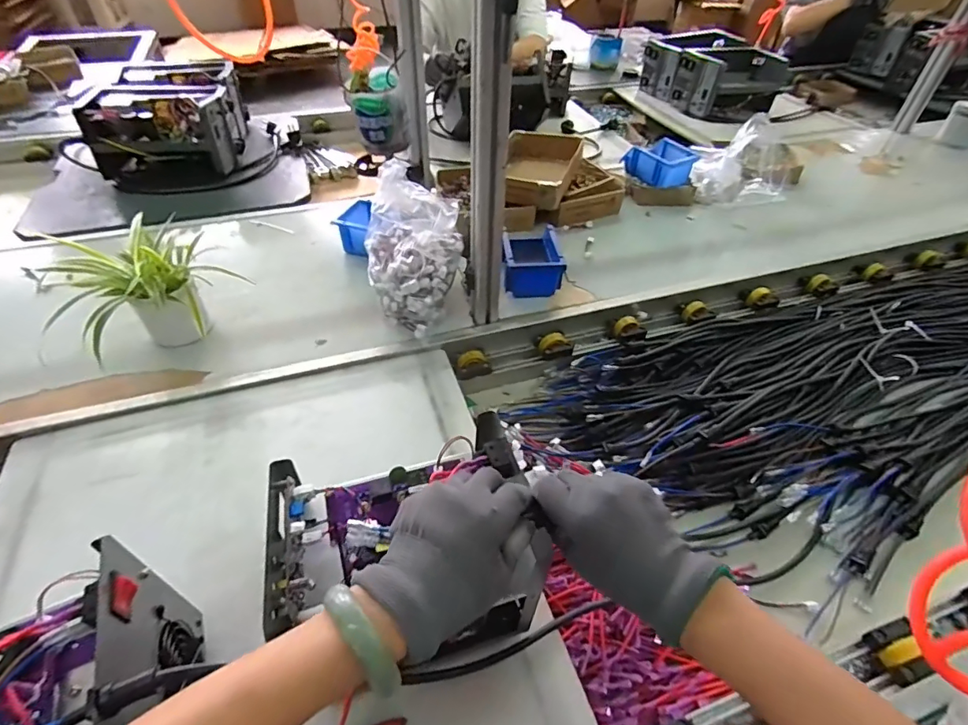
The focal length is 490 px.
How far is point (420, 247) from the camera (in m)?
0.727
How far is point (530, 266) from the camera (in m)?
0.862
